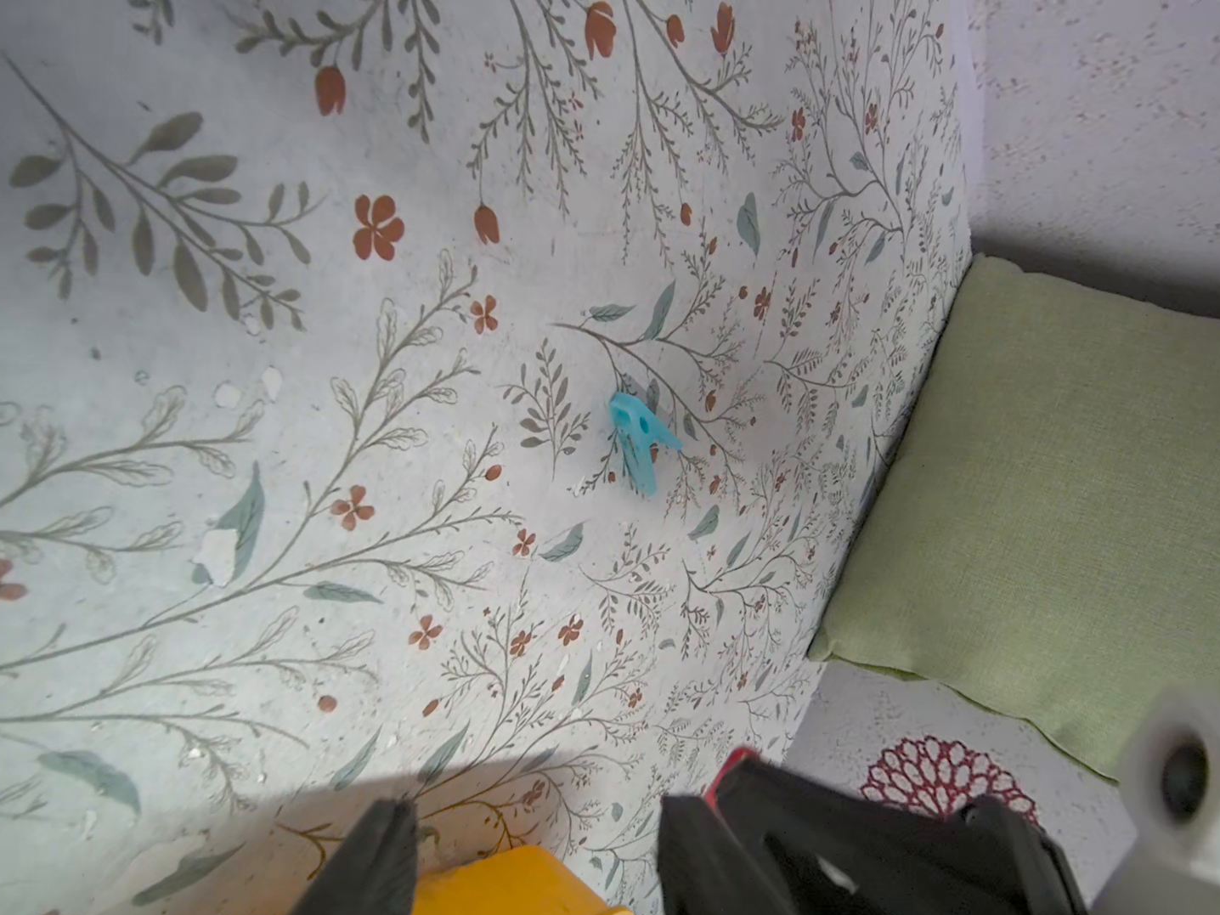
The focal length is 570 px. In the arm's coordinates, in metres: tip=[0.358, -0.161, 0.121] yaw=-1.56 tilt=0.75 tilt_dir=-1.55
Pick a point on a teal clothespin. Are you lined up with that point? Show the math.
Teal clothespin: pixel (635, 441)
Going straight down, the gripper lands at: (286, 549)
Error right in the image ≈ 0.157 m
Error up in the image ≈ -0.006 m, ignoring height (the point only appears above the landing spot because of the viewpoint)
Image right, in the arm's axes = (cos(yaw), sin(yaw)) = (cos(-1.56), sin(-1.56)) = (0.011, -1.000)
Image up, in the arm's axes = (-sin(yaw), cos(yaw)) = (1.000, 0.011)
Move = error right · image right + error up · image up = 0.157 · (0.011, -1.000) + (-0.006) · (1.000, 0.011) = (-0.004, -0.157) m
Target = tip + move = (0.358, -0.161) + (-0.004, -0.157) = (0.354, -0.318) m
Distance to move = √((-0.004)² + (-0.157)²) = 0.157 m
Lined up (within 0.02 m)? 0.157 ≥ 0.02, so no
